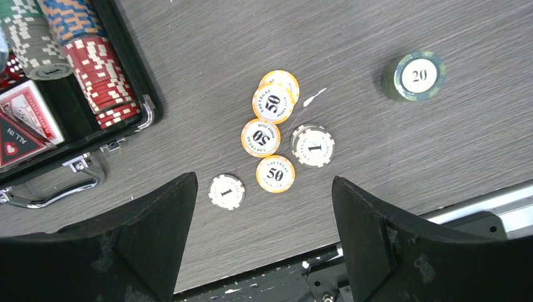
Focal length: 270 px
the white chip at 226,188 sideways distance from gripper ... 0.041 m to the left
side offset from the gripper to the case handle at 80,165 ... 0.185 m to the left
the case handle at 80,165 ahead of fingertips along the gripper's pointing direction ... 0.078 m
